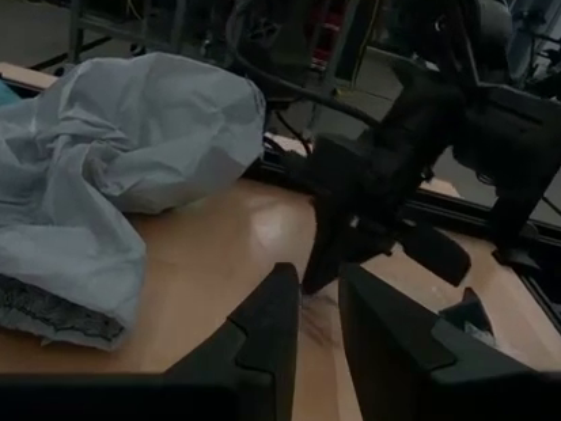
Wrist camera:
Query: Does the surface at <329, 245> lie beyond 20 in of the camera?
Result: nope
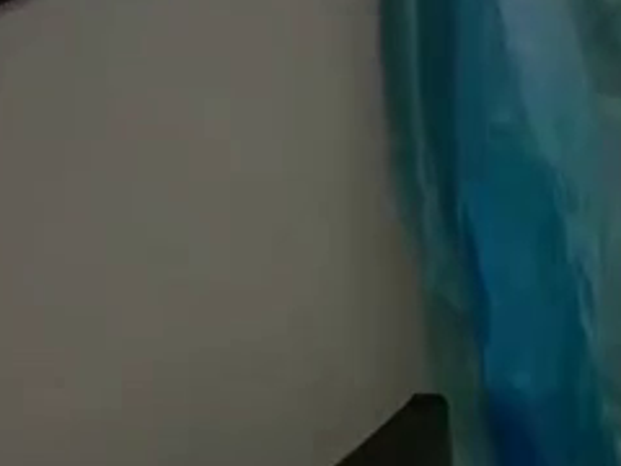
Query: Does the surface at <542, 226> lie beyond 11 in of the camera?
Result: nope
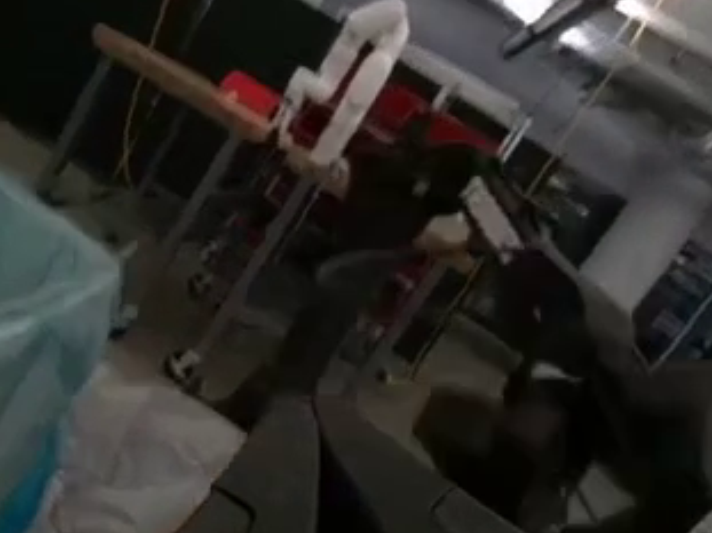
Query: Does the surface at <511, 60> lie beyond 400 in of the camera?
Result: nope
